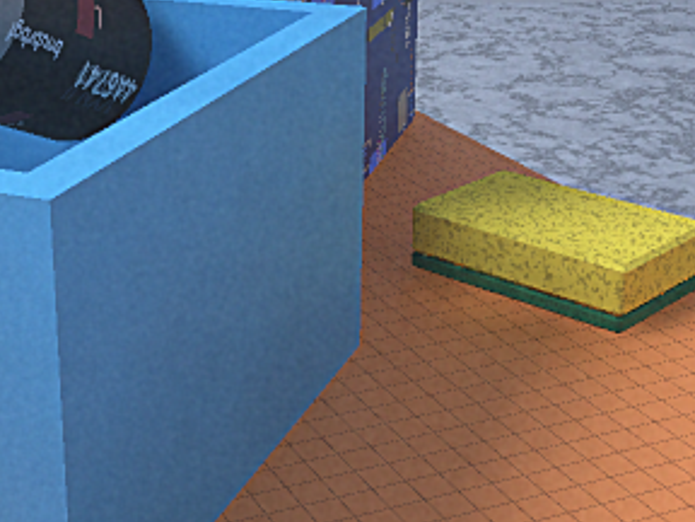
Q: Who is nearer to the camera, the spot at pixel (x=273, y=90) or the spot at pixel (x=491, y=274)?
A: the spot at pixel (x=273, y=90)
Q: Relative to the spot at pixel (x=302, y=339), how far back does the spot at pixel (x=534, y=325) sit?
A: 0.077 m
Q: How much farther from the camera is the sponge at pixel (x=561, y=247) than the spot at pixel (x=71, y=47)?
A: 0.108 m
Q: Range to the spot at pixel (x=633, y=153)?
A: 2.889 m
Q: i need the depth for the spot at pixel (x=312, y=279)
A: 0.455 m
